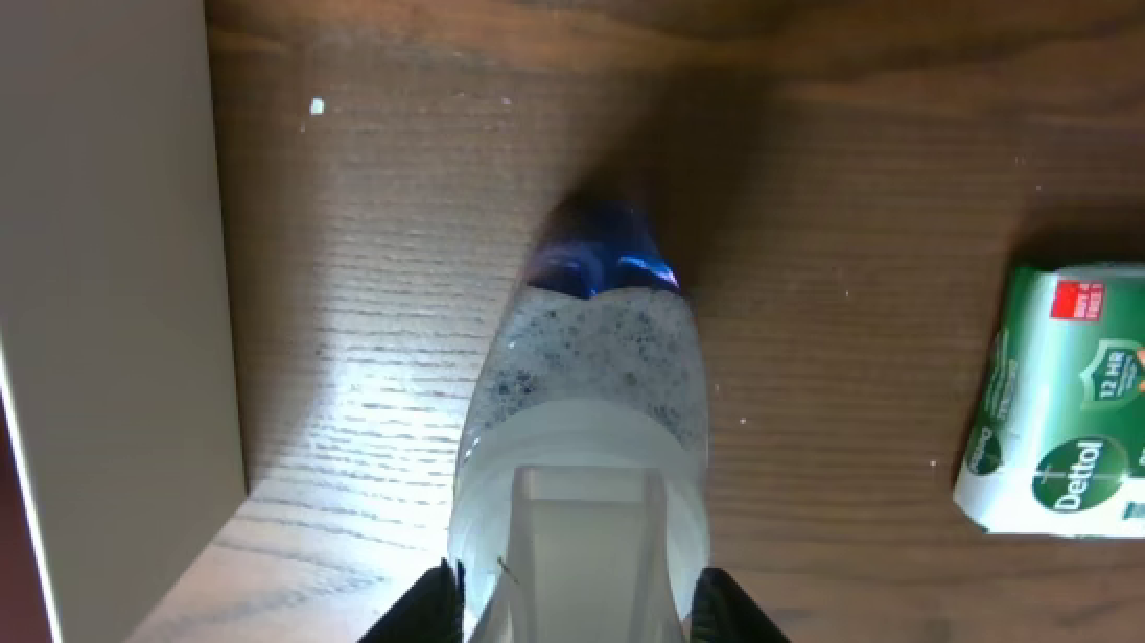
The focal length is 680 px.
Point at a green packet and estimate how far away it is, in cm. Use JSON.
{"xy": [1112, 332], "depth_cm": 19.1}
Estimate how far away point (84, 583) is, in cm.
15.5
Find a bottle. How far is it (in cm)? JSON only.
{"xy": [577, 514], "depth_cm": 9.1}
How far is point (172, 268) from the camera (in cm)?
18.2
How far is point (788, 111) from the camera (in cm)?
19.8
